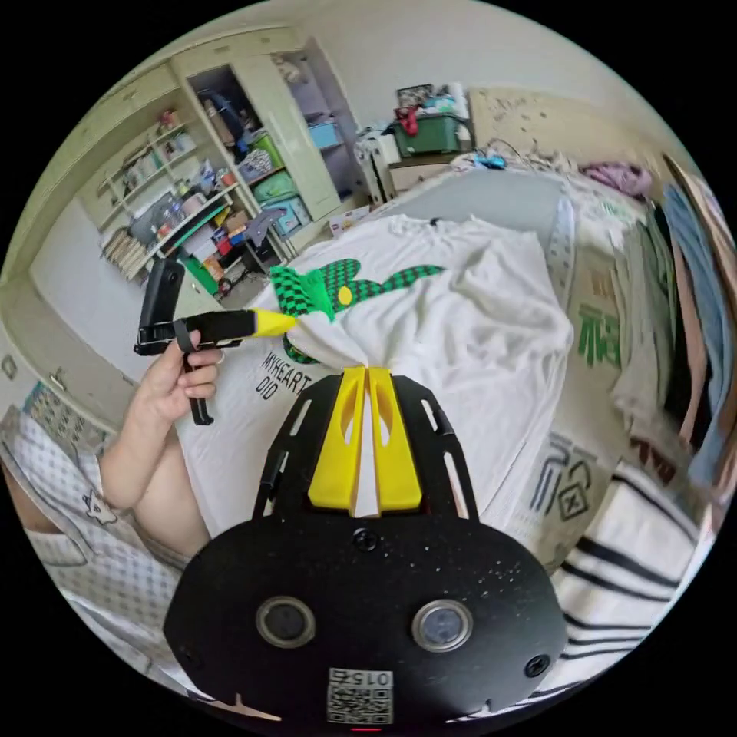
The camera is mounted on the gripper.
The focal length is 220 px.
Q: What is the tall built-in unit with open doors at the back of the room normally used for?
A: It's normally used for storing clothes and other household items.
Q: What is the distance between the camera and point <556, 307>, in cm? No need to be exact. Don't use digits.
A: Twenty centimetres.
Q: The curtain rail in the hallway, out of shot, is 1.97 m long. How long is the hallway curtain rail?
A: The hallway curtain rail is 1.97 m long.
Q: Tell me if the spot at <461, 338> is farther away than point <500, 452>. Answer yes or no.
A: Yes.
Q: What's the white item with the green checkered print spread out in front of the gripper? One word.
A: Shirt
Q: What's the range from the camera to point <474, 416>, in cm? No need to be exact. Don't use digits.
A: Eighteen centimetres.
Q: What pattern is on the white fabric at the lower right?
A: Black stripes
